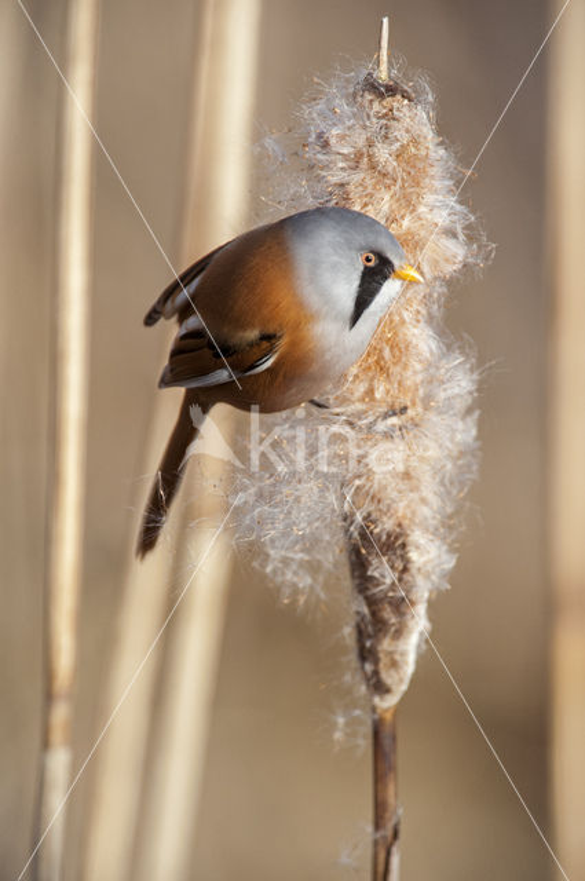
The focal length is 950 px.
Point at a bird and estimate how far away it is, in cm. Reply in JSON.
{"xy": [271, 325], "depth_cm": 25.2}
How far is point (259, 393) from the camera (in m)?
0.260
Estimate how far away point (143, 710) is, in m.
0.365
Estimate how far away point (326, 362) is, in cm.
25.1
